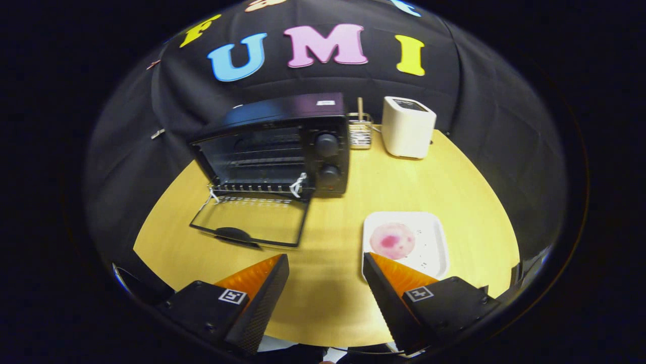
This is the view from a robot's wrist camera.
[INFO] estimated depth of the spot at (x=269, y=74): 56.7 cm.
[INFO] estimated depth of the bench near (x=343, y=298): 19.5 cm.
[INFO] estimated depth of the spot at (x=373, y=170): 41.9 cm.
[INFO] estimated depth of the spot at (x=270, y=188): 32.4 cm.
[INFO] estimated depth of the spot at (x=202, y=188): 42.0 cm.
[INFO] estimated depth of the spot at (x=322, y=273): 23.0 cm.
